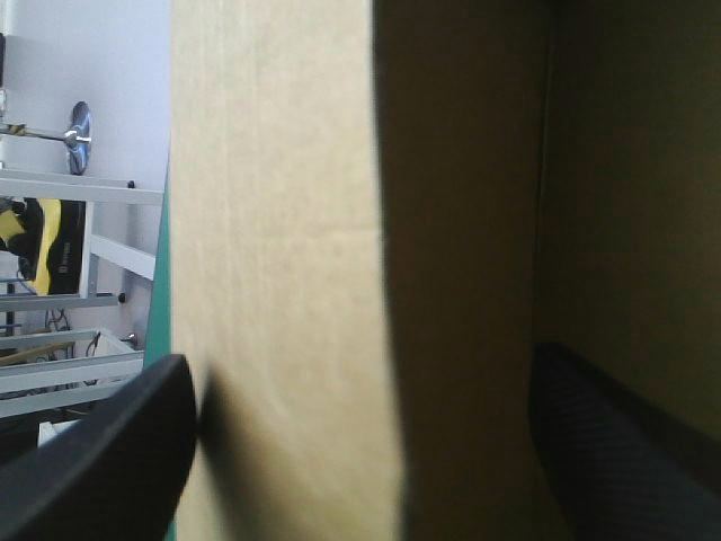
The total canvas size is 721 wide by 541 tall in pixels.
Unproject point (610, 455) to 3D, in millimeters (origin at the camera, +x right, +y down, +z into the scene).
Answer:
(39, 33, 87)

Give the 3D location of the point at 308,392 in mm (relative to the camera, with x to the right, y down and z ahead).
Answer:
(-8, 25, 94)

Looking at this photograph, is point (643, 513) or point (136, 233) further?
point (136, 233)

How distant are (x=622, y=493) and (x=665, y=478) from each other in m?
0.013

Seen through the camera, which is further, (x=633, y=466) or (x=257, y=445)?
(x=257, y=445)

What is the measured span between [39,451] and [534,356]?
0.089 meters

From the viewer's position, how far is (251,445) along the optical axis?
0.354ft

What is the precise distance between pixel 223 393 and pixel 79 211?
342.6 centimetres

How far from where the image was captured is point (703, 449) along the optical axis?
0.077 metres

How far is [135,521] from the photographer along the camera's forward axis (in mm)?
91

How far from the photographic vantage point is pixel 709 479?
6.9 centimetres

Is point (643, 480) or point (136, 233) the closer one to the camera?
point (643, 480)

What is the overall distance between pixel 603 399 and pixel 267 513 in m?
0.063

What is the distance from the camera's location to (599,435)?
0.090 m

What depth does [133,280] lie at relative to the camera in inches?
124.38

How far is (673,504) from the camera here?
0.070 meters

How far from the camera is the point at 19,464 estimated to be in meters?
0.077

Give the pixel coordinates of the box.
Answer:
(283, 225)
